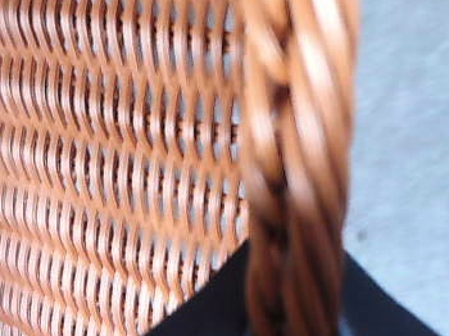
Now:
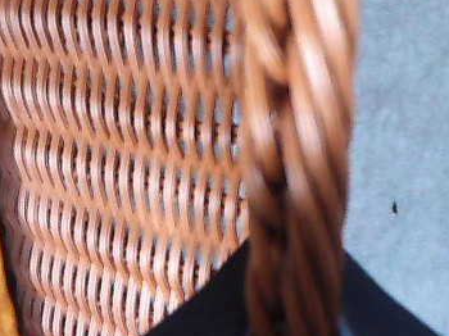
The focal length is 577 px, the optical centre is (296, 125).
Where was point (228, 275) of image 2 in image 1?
on the gripper
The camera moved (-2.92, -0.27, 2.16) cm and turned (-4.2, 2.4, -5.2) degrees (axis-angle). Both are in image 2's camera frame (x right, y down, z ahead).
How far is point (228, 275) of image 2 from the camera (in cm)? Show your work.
In image 1: it moves with the camera, so can't triangulate
Depth ≈ 10.1 cm
